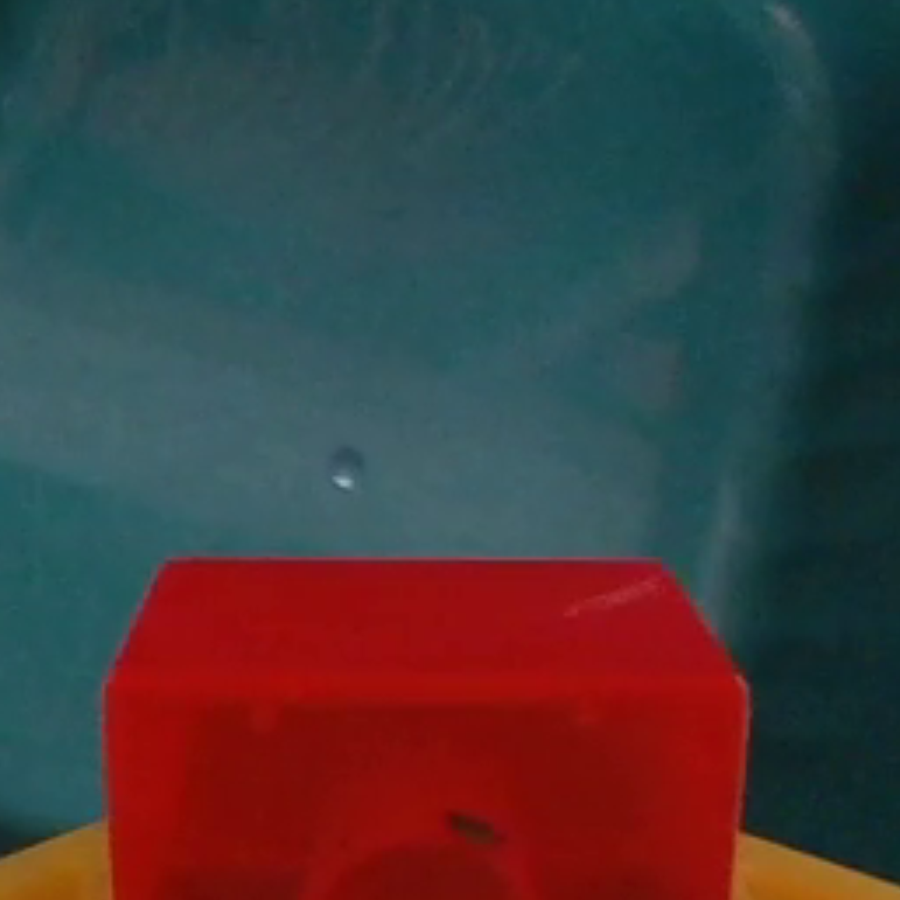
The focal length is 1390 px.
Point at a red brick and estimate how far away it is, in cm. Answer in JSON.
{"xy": [428, 898], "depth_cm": 5.2}
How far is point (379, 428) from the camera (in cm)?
22.2
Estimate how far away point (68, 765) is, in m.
0.203
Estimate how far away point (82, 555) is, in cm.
20.8
